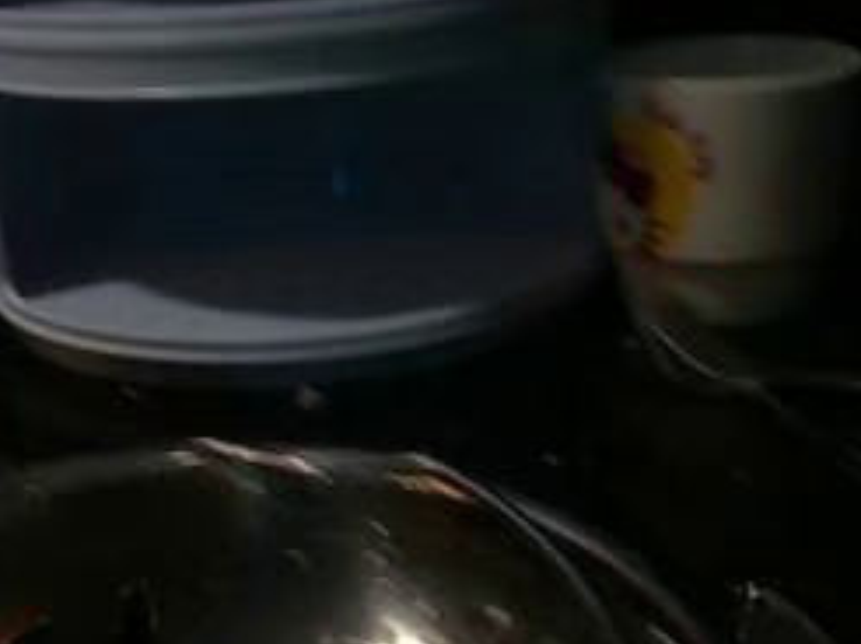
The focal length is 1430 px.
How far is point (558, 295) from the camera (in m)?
0.47
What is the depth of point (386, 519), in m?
0.24
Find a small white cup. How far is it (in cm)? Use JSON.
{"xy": [733, 124], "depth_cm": 43.6}
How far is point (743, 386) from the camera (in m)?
0.41
